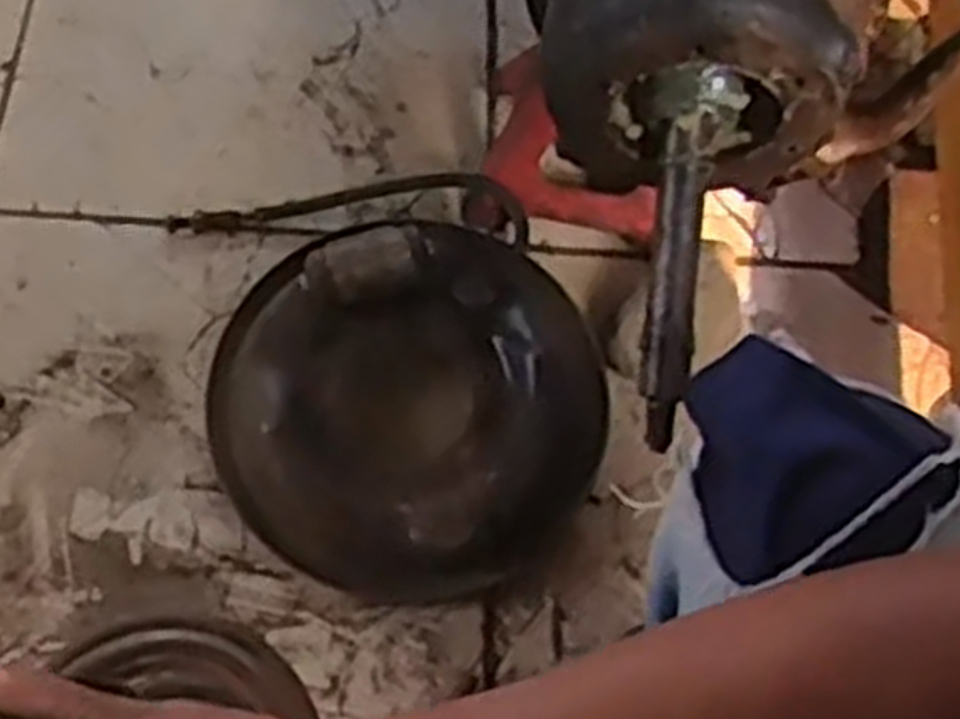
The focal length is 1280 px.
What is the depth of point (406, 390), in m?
0.861
